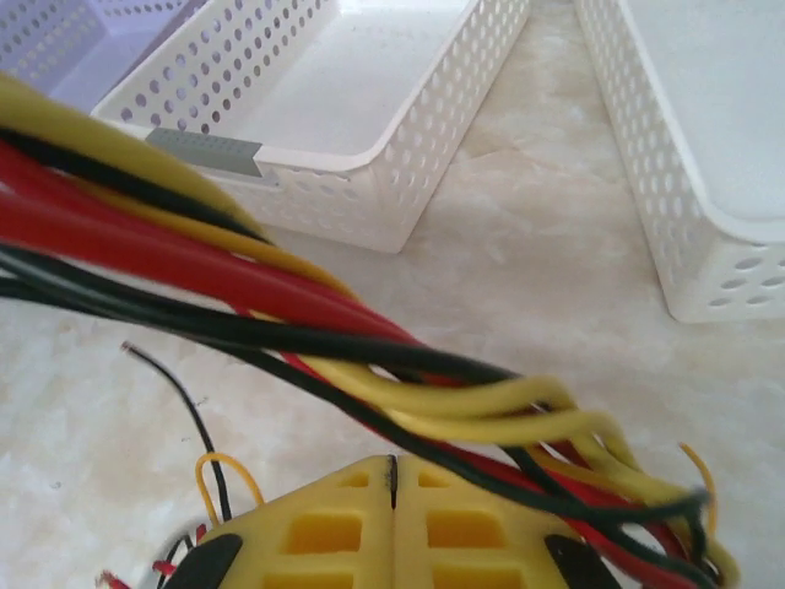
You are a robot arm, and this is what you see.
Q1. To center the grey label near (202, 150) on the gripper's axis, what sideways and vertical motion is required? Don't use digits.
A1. ten centimetres to the left / three centimetres up

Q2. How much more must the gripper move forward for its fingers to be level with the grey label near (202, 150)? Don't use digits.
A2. nineteen centimetres

